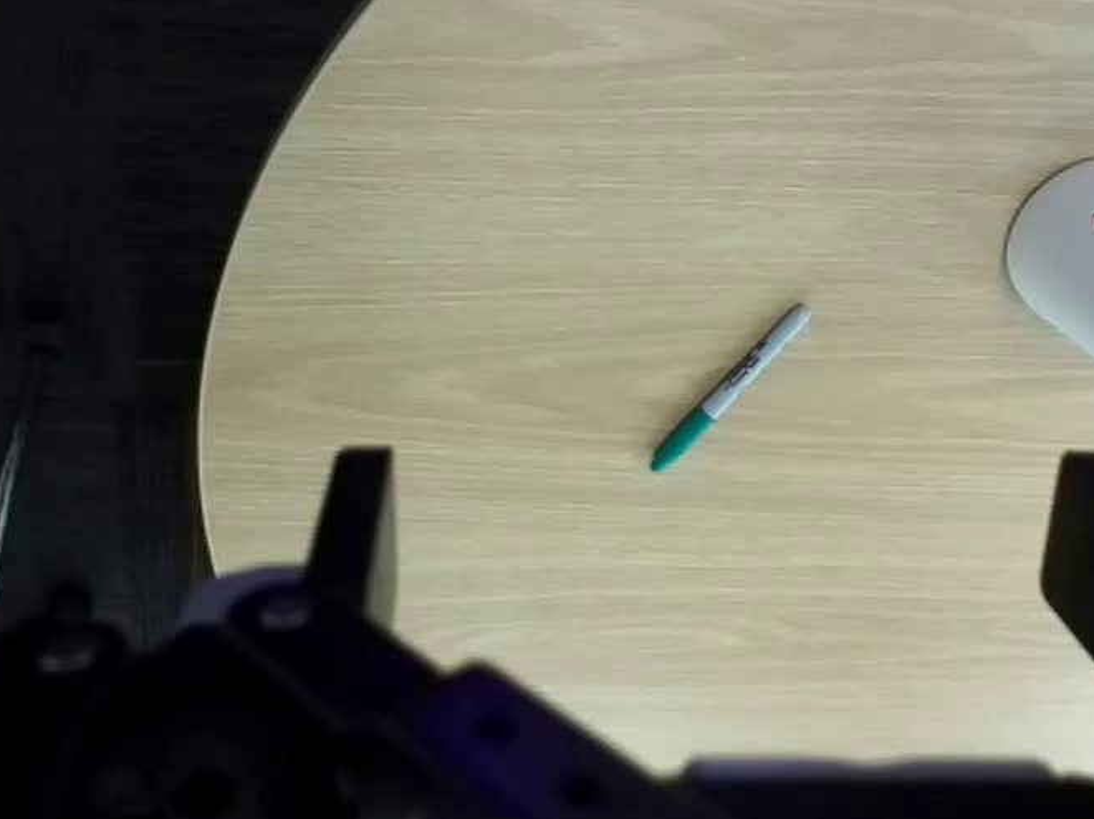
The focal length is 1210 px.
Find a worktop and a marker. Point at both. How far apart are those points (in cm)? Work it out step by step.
Worktop: at (495, 172), depth ≈ 65.0 cm
Marker: at (732, 389), depth ≈ 71.2 cm
Gap in the image plane ≈ 18.2 cm
Depth gap = 71.2 - 65.0 = 6.2 cm
Distance = √(gap in the image plane² + depth gap²) = √(18.2² + 6.2²) = 19.2 cm
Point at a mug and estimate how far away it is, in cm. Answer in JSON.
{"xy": [1083, 249], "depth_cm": 63.5}
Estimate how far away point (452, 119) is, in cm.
63.4
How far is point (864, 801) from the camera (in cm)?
9.3
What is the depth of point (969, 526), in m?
0.802
